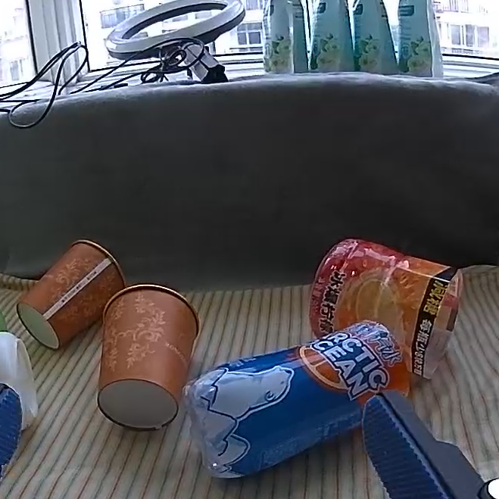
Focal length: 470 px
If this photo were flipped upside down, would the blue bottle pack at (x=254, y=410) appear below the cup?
no

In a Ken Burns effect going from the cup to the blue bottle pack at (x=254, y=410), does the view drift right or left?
right

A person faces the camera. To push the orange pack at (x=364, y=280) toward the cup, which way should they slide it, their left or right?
right

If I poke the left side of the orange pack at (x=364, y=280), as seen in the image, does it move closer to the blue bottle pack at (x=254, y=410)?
no

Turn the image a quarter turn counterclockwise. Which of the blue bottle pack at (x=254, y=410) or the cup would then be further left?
the cup

